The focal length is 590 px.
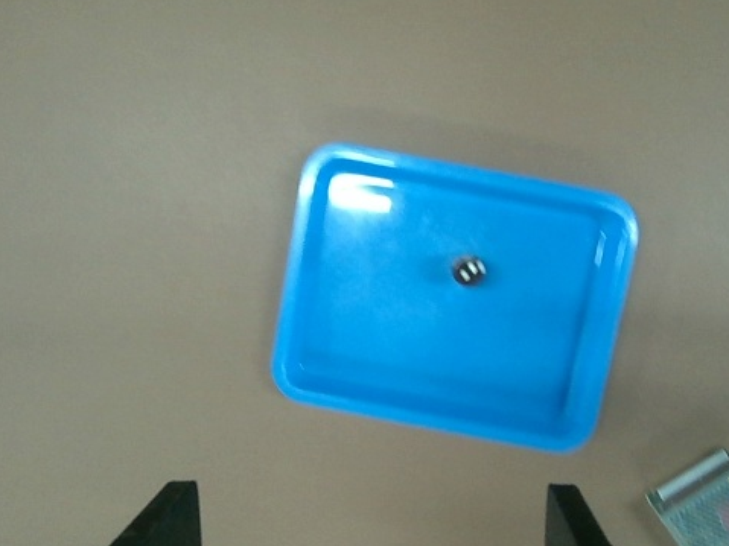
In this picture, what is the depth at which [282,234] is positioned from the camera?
627 millimetres

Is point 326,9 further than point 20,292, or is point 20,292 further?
point 20,292

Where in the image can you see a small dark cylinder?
(469, 269)

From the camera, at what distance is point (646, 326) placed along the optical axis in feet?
1.952

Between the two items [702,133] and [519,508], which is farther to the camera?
[519,508]

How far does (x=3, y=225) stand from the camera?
65.7cm

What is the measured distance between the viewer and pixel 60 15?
63.5cm

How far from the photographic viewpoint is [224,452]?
0.650 meters

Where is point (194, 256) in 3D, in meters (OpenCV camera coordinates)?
(-0.179, -0.017, 0.639)

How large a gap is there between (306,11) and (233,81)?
10.2 centimetres

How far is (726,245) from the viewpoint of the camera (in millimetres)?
581

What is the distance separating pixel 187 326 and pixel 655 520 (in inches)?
21.60

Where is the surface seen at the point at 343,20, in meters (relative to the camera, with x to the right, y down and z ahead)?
(-0.021, -0.255, 0.606)

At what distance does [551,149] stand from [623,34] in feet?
0.439

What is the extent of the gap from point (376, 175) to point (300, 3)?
0.620 feet

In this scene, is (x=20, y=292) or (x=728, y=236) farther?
(x=20, y=292)

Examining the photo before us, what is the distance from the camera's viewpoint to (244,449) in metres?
0.648

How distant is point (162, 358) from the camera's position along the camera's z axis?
650mm
